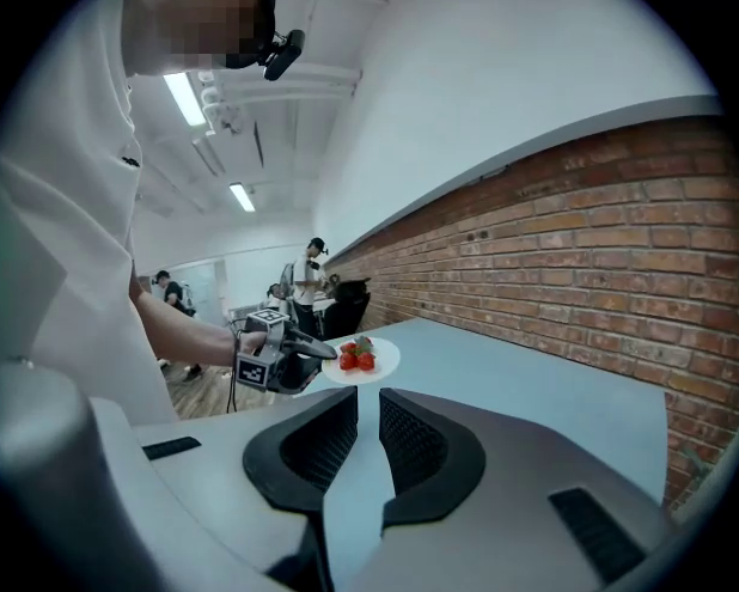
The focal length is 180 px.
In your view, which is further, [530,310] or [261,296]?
[261,296]

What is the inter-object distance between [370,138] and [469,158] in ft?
3.094

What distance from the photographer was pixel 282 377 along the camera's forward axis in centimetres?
29.6

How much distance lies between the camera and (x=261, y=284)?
3939mm

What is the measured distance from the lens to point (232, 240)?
11.872ft

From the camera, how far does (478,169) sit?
1.669 feet

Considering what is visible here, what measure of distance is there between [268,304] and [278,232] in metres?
1.758

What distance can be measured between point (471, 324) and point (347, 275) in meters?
2.040

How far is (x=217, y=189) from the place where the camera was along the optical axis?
2622 mm

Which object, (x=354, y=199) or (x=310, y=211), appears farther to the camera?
(x=310, y=211)

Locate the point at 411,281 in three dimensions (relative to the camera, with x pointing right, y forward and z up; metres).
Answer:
(0.281, 1.179, 0.095)

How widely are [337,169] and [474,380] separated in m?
2.298

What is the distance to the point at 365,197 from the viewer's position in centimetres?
132.0

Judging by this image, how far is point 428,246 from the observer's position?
38.63 inches

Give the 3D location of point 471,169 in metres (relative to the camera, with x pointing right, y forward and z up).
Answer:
(0.358, 0.513, 0.444)

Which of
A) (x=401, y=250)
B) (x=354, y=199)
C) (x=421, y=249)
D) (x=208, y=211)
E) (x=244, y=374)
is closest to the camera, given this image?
(x=244, y=374)

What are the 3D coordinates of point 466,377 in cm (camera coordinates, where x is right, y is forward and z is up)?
(29.1, 47.7, -24.1)

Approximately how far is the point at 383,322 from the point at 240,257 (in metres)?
3.947

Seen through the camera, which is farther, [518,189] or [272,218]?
[272,218]

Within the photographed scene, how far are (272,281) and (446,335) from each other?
13.898 feet

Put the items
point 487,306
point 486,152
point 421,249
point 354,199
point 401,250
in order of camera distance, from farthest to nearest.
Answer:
point 354,199, point 401,250, point 421,249, point 487,306, point 486,152

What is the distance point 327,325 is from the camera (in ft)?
3.882

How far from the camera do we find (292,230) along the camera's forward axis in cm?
413.9
